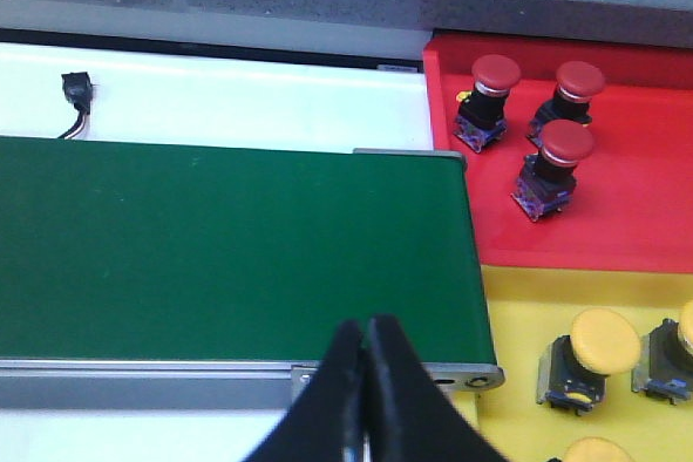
1. When the yellow button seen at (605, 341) is moved to the red tray seen at (657, 198), is the motion up or down in the image?
Up.
2. Depth from the camera, the red tray seen at (657, 198) as reference: is the yellow button farther or closer?
Closer.
3. Answer up or down. In the frame, which way is the yellow tray seen at (686, 447) from the yellow button?
Down.
4. Lateral avoidance of the yellow tray seen at (686, 447): which direction should the gripper move?
Left.
5. Does forward motion of 10 cm put the gripper's fingertips on the far side of the point level with the yellow tray seen at (686, 447)?
No.
6. Which way, right or left, must a person slide the yellow button in this image to put it in line with the gripper?
Left.
